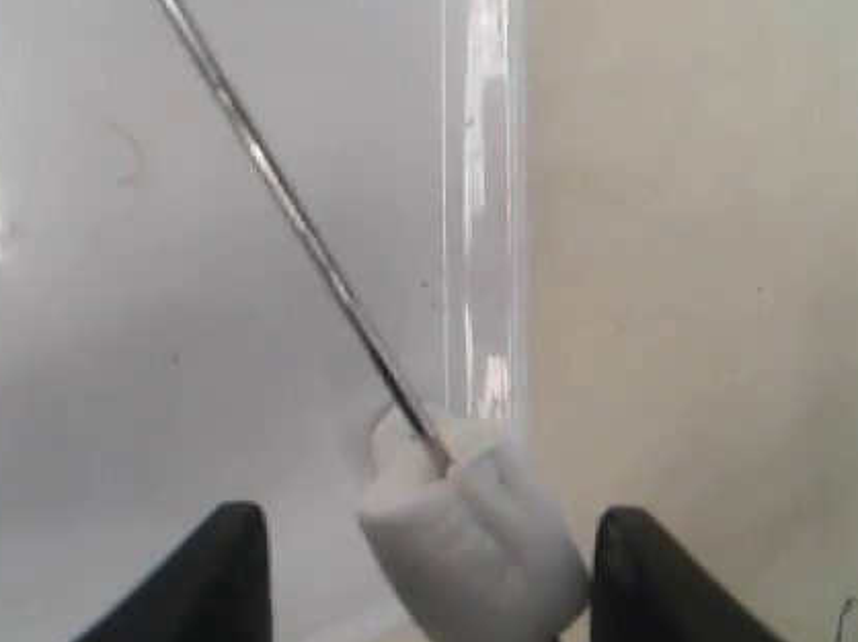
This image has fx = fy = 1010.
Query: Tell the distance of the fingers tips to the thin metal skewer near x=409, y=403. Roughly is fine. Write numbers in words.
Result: Ten centimetres.
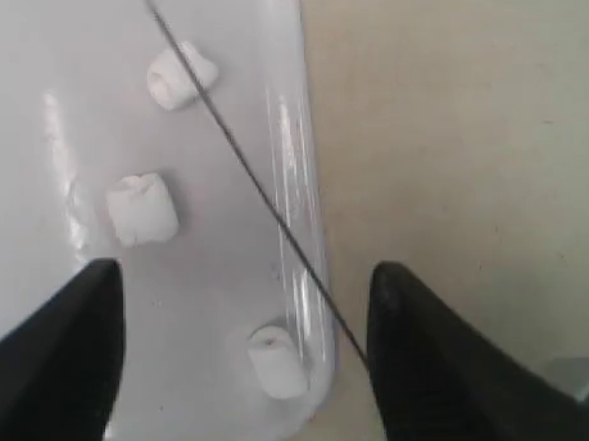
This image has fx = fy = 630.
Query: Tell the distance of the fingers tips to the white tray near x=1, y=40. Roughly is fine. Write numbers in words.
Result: Sixteen centimetres.
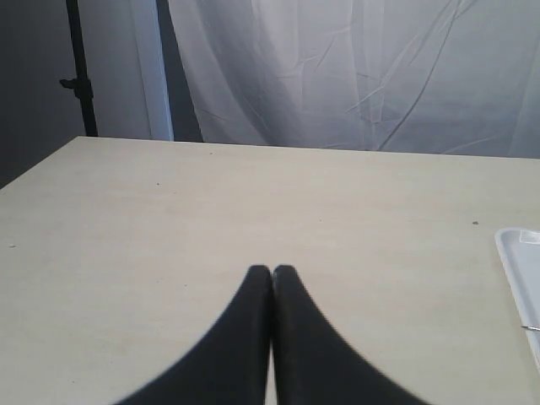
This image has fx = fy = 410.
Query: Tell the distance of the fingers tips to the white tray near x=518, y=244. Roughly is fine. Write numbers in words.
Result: Forty-four centimetres.
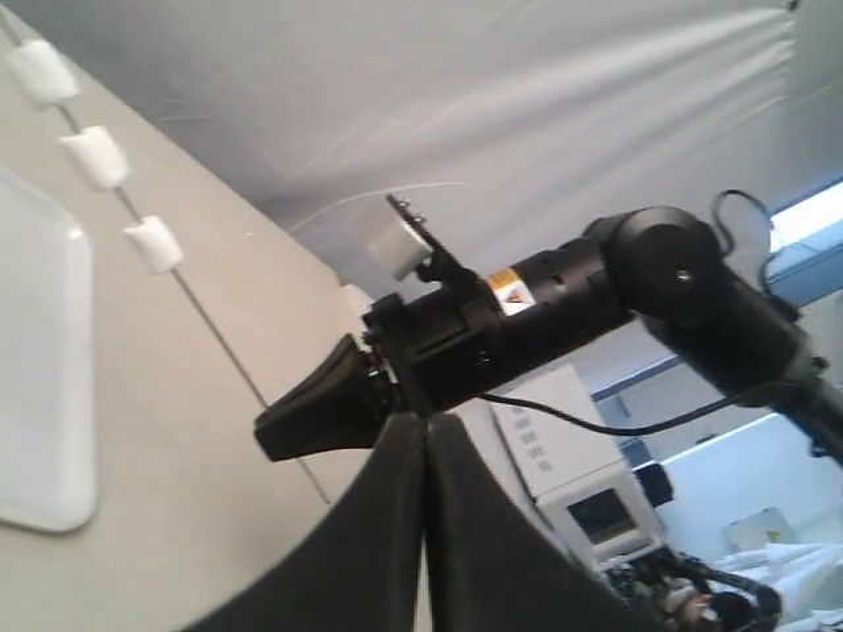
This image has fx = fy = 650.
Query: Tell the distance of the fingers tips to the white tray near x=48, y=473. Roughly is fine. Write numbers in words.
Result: Thirty-four centimetres.
